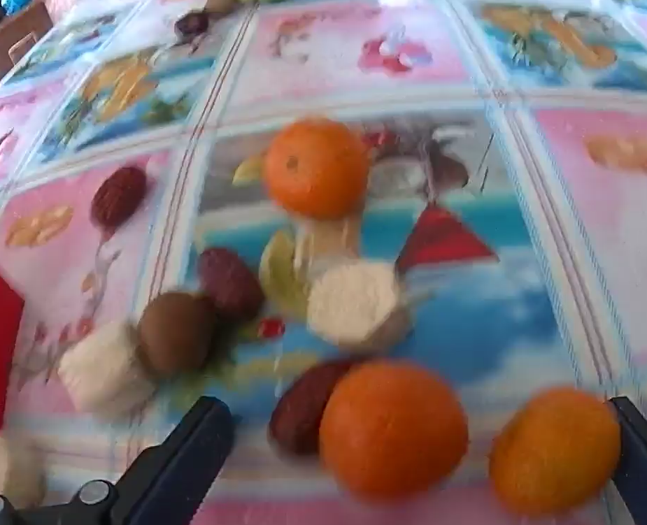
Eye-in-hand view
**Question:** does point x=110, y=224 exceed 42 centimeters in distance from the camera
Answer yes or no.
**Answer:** No.

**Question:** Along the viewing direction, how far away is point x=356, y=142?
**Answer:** 14.4 centimeters.

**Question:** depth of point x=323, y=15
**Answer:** 24.6 centimeters.

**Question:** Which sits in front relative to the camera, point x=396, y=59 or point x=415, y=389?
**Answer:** Point x=415, y=389.

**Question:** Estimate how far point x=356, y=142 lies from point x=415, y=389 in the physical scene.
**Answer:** 8.9 centimeters.

